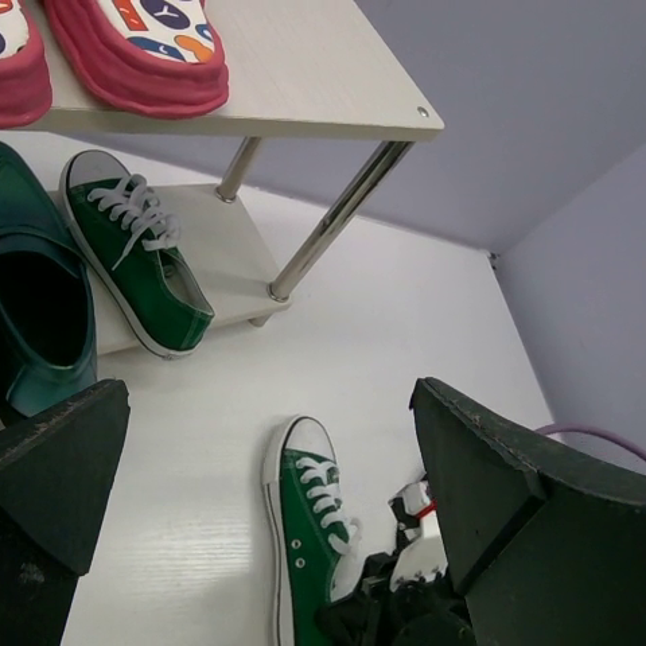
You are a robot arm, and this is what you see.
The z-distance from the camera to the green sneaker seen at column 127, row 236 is 52 centimetres.
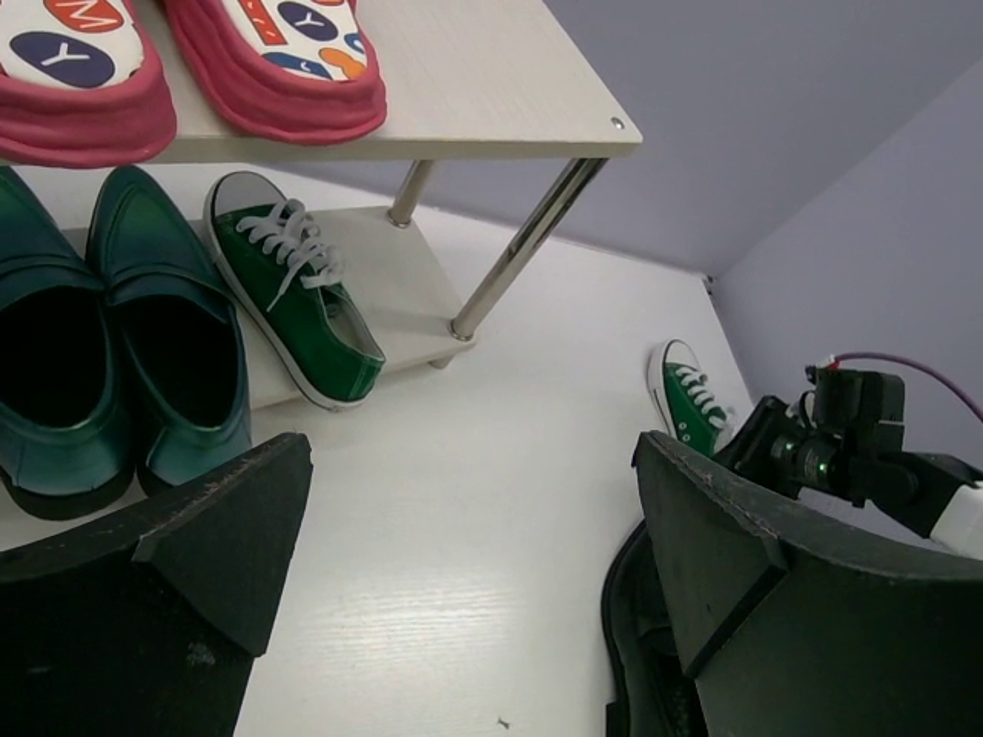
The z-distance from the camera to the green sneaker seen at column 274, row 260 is 52 centimetres.
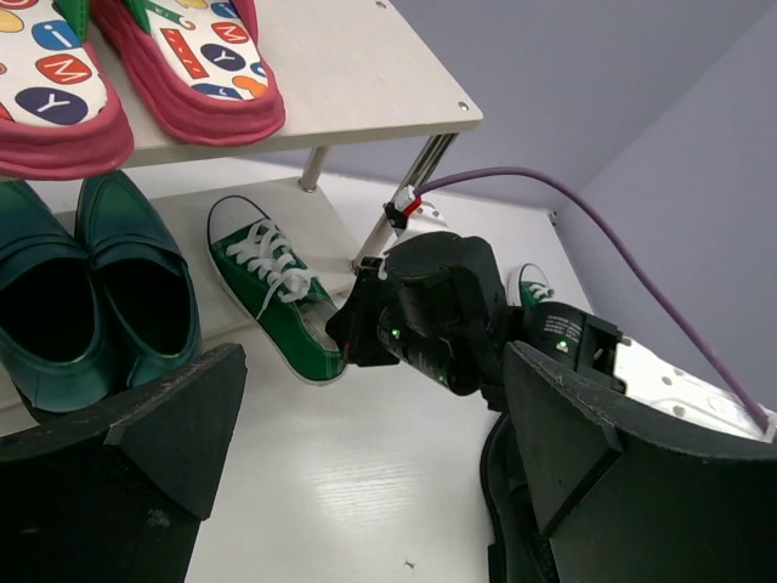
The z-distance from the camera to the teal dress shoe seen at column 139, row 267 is 45 centimetres.
